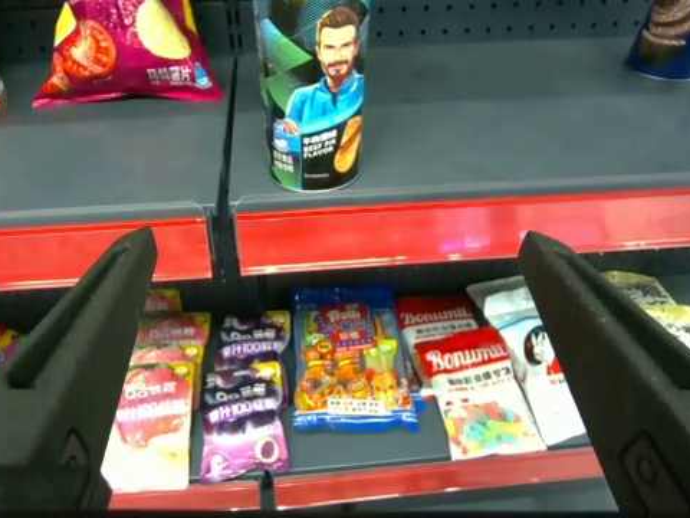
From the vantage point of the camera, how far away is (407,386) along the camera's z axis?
64.4 cm

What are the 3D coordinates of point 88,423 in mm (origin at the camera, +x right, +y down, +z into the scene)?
(-46, 30, 79)

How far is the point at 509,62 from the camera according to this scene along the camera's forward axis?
0.50 metres

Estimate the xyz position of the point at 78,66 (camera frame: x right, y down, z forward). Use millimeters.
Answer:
(-228, -164, 383)

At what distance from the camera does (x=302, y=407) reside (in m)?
0.60

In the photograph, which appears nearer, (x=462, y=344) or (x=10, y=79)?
(x=10, y=79)

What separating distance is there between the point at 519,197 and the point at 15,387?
0.30m

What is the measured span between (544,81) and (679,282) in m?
0.61

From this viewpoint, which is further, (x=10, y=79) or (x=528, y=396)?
(x=528, y=396)

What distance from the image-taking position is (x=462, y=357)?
2.174 feet

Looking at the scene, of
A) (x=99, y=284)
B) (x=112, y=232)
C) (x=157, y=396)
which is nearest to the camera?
(x=99, y=284)

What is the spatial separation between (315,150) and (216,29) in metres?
0.29

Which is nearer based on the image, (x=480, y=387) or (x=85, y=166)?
(x=85, y=166)

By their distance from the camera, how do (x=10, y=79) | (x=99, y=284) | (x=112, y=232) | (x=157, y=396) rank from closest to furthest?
1. (x=99, y=284)
2. (x=112, y=232)
3. (x=10, y=79)
4. (x=157, y=396)

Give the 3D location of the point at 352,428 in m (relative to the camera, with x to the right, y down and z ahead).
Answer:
(0.010, 0.220, 0.604)

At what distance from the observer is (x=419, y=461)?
599 mm

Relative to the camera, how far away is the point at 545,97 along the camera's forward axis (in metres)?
0.43

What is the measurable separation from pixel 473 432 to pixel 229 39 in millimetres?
558

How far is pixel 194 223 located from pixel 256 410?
15.66 inches

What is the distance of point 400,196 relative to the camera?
0.30 meters

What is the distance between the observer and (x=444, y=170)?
0.33 metres

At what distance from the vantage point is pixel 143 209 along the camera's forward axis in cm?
28.4

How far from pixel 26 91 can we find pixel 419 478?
0.62 metres
